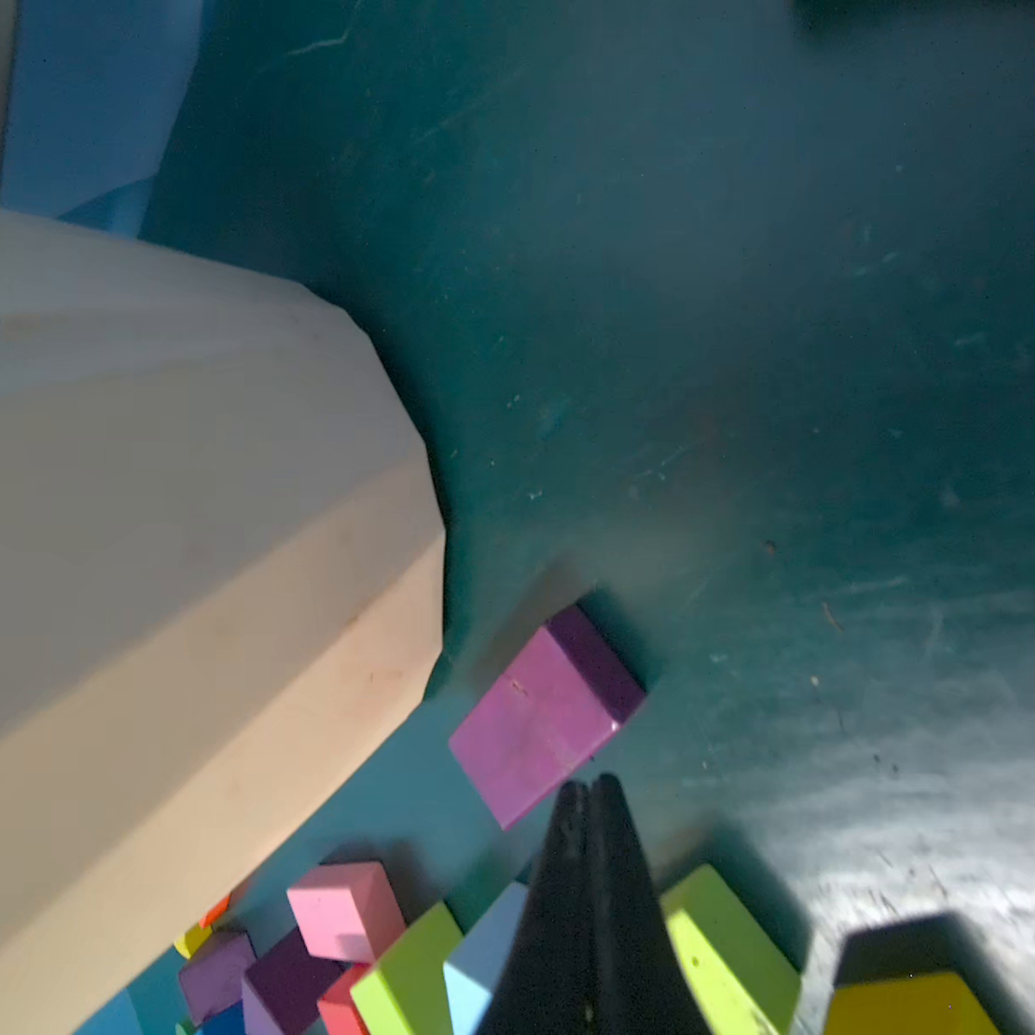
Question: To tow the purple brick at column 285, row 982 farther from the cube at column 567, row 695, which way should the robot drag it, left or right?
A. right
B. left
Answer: B

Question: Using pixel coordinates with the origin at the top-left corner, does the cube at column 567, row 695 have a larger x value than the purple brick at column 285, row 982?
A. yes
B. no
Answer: A

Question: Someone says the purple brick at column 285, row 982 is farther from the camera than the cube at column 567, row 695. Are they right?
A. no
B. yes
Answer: B

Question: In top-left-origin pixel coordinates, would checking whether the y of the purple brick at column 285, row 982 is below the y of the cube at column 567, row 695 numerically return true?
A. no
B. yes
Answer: A

